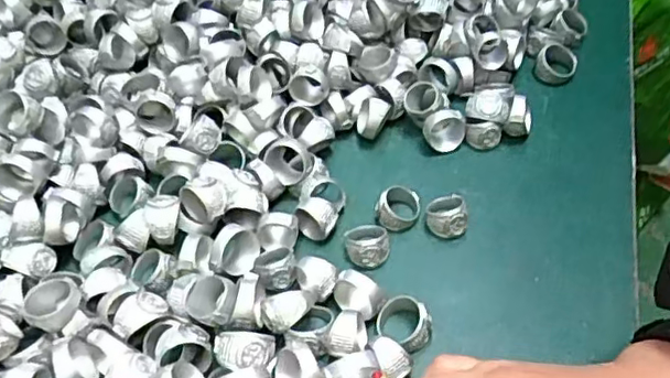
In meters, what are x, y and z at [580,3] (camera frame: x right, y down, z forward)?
(0.182, -0.137, 0.479)

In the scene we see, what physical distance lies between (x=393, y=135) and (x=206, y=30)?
0.144 m

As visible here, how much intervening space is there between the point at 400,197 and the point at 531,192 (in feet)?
0.262

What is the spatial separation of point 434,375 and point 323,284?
89mm

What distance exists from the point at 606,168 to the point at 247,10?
0.807 ft

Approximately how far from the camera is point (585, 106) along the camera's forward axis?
1.428 ft

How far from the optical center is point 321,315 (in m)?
0.349

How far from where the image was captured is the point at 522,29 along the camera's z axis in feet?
1.480

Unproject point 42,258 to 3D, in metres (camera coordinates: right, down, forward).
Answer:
(-0.154, 0.037, 0.369)

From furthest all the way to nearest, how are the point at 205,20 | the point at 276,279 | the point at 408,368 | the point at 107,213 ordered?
the point at 205,20 > the point at 107,213 > the point at 276,279 > the point at 408,368

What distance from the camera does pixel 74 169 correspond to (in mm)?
402

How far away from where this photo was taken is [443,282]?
0.357 meters

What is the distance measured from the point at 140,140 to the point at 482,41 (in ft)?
0.739

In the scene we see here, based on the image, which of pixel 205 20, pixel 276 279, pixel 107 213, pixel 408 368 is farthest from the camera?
pixel 205 20

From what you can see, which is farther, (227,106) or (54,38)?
(54,38)

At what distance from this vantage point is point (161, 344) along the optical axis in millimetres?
327

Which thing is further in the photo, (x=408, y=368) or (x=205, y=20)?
(x=205, y=20)

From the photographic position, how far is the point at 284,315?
32.9 centimetres

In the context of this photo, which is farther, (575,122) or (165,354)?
(575,122)

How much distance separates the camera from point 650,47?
2.702ft

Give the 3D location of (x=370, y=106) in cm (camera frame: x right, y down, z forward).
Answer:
(2.3, -5.2, 41.6)

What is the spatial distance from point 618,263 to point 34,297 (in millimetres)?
304

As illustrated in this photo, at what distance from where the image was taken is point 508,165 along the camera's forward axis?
40.7 centimetres
